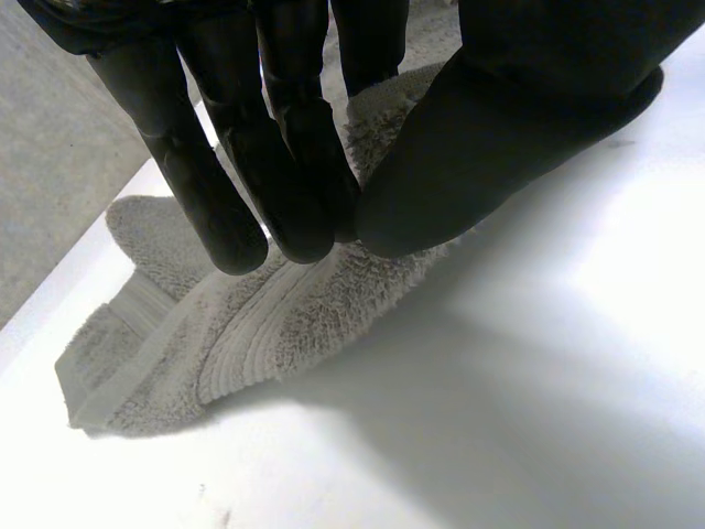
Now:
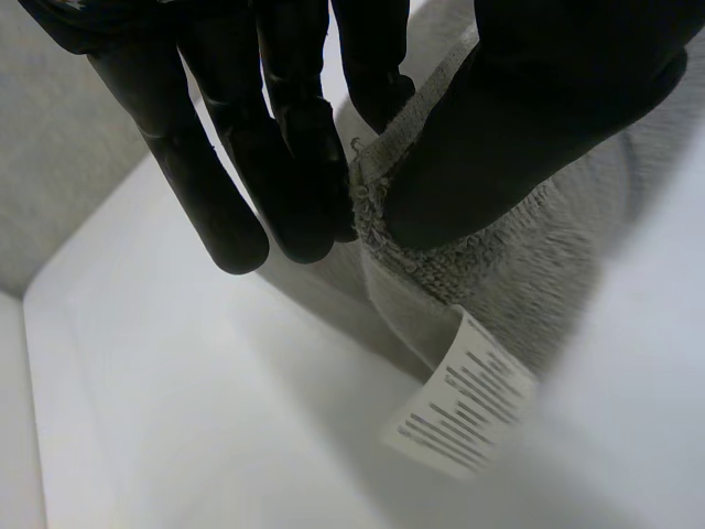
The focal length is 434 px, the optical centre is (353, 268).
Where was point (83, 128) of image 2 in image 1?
out of view
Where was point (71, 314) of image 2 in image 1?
out of view
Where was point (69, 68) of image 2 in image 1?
out of view
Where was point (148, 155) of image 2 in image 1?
[31, 295]
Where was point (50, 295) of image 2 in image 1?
out of view
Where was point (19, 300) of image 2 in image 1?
out of view
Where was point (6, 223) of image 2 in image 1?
out of view
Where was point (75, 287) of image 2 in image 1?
out of view
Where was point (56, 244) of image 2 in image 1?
out of view
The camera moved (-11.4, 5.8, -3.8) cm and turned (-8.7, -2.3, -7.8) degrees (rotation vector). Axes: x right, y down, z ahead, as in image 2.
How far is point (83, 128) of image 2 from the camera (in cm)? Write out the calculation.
In image 1: out of view, so can't triangulate
Depth by eye ≈ 60.3 cm
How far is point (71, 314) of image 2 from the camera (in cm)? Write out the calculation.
In image 1: out of view, so can't triangulate
Depth by eye ≈ 50.8 cm
